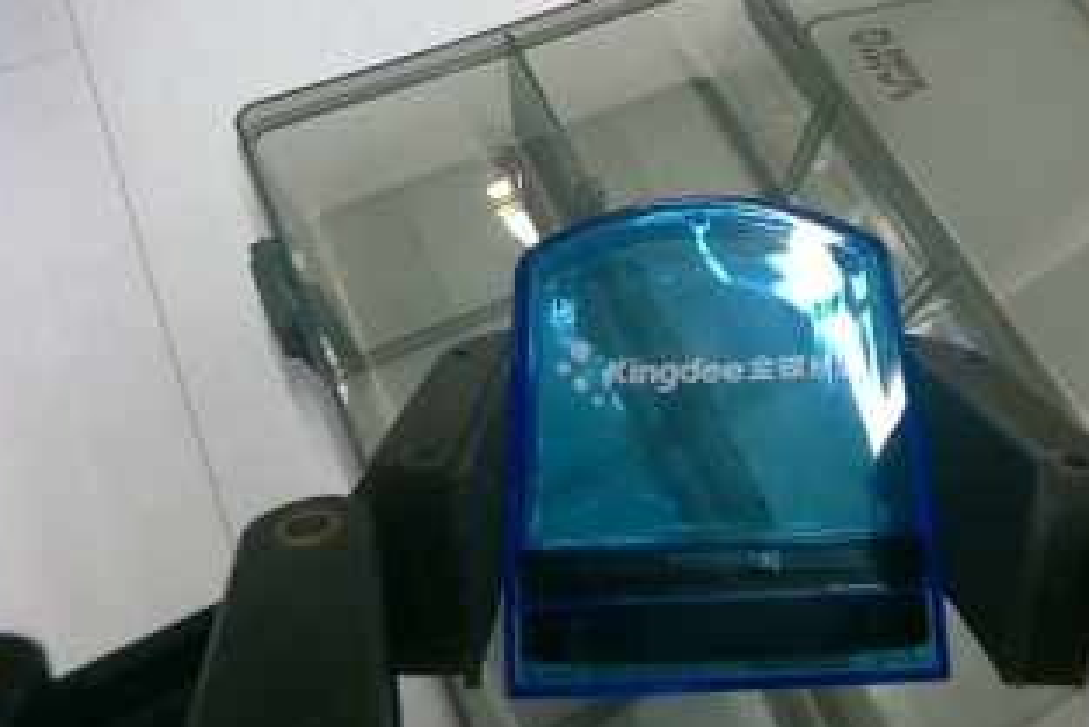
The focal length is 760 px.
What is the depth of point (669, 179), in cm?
21.4
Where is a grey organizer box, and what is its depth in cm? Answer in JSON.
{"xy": [920, 85], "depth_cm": 23.1}
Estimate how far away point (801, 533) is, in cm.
7.5
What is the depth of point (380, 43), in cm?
22.5
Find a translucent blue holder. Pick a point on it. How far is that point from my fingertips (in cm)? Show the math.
Where the fingertips would meet: pixel (698, 398), depth ≈ 11.2 cm
Translucent blue holder: pixel (725, 537), depth ≈ 7.5 cm
Ahead = object depth − fingertip depth = 7.5 − 11.2 = -3.7 cm
Right of the fingertips ≈ 0.0 cm
Down from the fingertips ≈ 1.2 cm
Total distance = √(ahead² + right² + down²) = √((-3.7)² + 0.0² + 1.2²) = 3.9 cm
